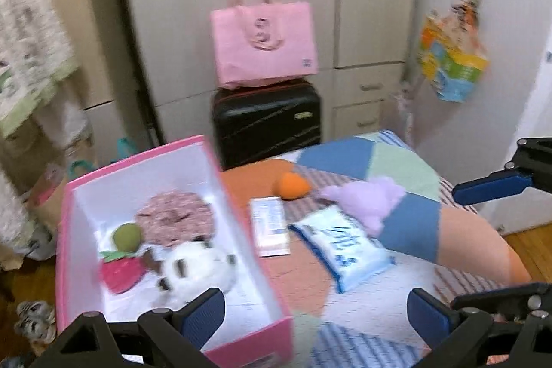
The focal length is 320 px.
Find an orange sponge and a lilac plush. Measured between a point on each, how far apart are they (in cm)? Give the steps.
Orange sponge: at (291, 185), depth ~ 45.1 cm
Lilac plush: at (369, 201), depth ~ 41.7 cm
Gap in the image plane ~ 10.8 cm
Depth gap = 45.1 - 41.7 = 3.4 cm
Distance = sqrt(gap in the image plane**2 + depth gap**2) = sqrt(10.8**2 + 3.4**2) = 11.3 cm
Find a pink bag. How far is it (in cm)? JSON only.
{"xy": [265, 44], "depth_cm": 87.4}
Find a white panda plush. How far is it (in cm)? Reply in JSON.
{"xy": [195, 267], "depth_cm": 30.8}
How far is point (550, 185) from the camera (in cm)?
16.2
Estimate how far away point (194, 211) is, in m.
0.407
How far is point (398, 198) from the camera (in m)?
0.442
